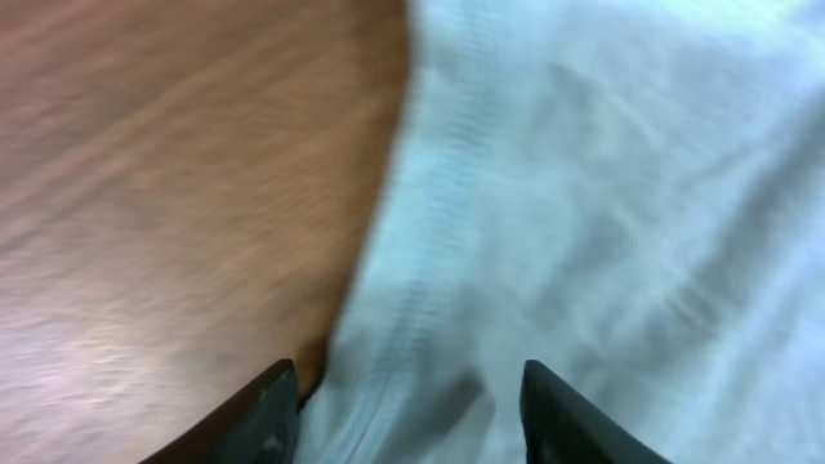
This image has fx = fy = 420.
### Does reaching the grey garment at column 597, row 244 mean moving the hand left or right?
right

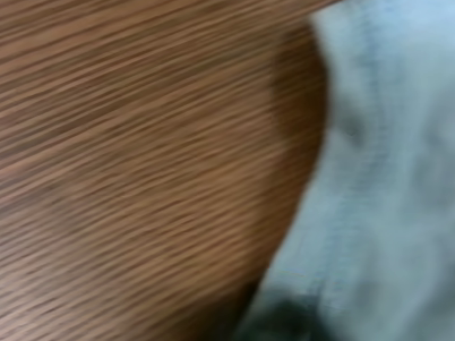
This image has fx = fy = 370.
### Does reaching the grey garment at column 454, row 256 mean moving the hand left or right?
right

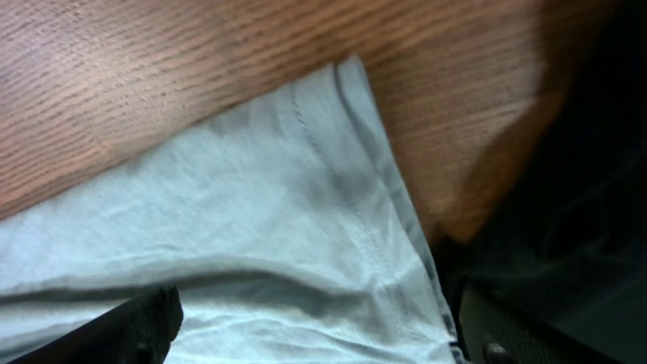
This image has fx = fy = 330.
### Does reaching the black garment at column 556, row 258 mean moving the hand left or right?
right

